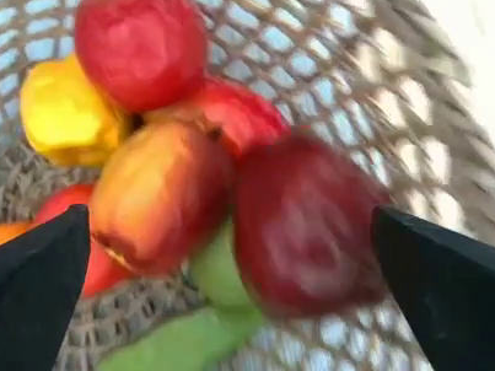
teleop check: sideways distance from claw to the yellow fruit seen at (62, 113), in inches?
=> 3.9 in to the left
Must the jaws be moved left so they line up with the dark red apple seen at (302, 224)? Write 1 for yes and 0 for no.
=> 0
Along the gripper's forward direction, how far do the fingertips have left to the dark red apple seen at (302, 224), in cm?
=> roughly 2.1 cm
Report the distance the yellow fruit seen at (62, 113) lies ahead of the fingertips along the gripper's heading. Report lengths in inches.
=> roughly 5.9 in
